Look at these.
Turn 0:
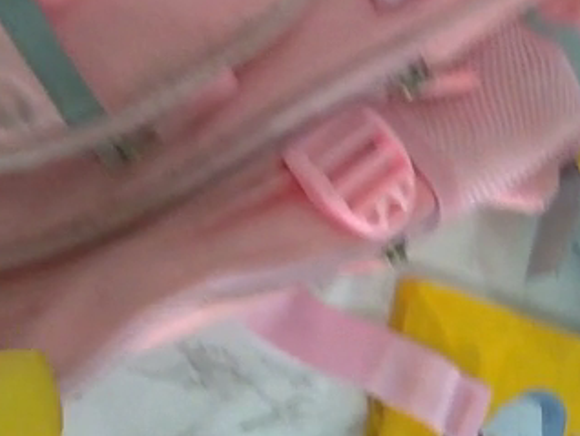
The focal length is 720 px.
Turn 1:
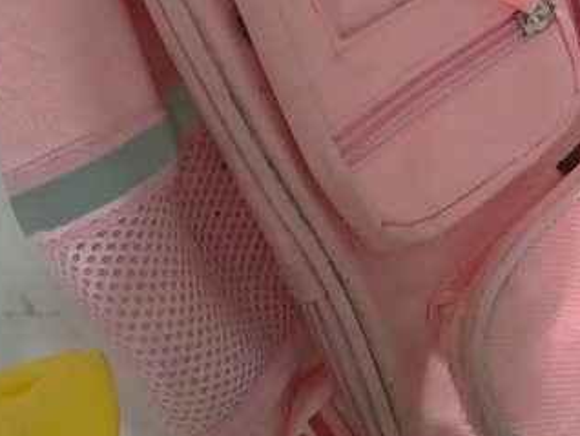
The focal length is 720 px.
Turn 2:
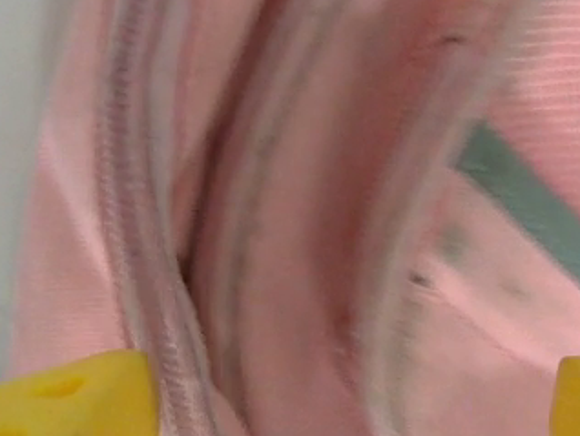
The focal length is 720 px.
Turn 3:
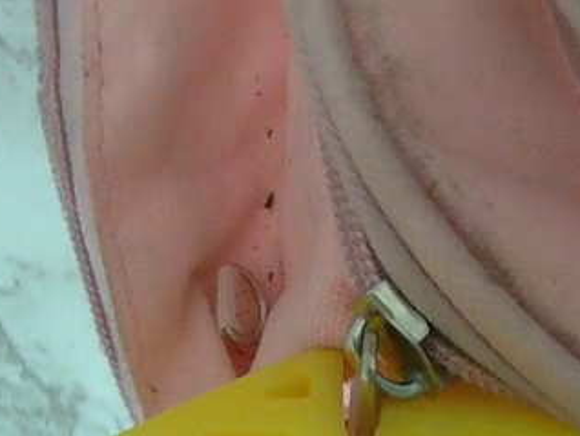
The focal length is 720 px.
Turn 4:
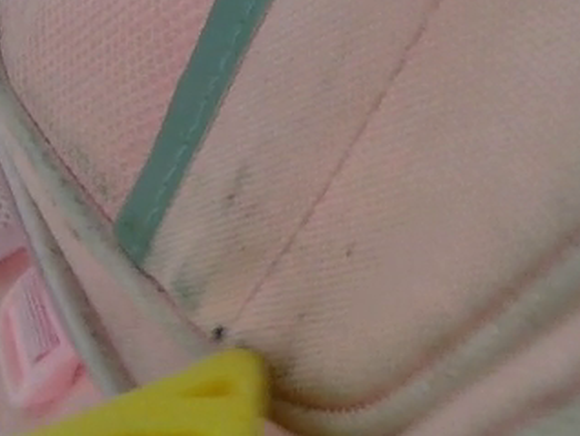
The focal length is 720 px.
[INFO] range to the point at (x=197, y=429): 7 cm
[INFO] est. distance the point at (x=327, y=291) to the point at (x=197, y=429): 2 cm
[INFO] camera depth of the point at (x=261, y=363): 9 cm
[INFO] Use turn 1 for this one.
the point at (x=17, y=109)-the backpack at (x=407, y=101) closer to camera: the point at (x=17, y=109)
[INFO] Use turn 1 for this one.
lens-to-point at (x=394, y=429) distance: 21 cm
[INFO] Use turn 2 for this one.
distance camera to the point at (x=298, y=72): 13 cm
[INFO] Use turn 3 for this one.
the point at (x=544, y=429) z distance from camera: 7 cm
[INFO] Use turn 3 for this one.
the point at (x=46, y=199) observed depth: 19 cm
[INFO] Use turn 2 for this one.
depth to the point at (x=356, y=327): 15 cm
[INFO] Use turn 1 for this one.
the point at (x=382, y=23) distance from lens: 20 cm
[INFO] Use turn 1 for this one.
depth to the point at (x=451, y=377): 21 cm
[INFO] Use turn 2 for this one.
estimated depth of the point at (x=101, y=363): 9 cm
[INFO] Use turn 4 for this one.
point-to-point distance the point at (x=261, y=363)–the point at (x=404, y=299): 2 cm
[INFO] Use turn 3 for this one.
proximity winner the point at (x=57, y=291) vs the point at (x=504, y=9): the point at (x=504, y=9)
